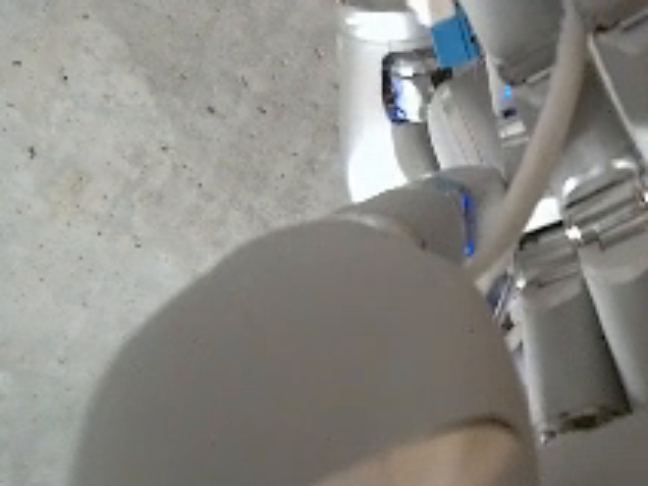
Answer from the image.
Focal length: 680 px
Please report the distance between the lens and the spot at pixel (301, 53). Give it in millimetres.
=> about 843 mm
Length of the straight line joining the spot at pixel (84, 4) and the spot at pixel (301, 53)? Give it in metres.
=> about 0.211 m
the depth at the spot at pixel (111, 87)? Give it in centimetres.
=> about 85.2 cm
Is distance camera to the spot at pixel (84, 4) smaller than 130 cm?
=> yes
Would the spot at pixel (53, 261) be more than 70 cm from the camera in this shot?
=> yes
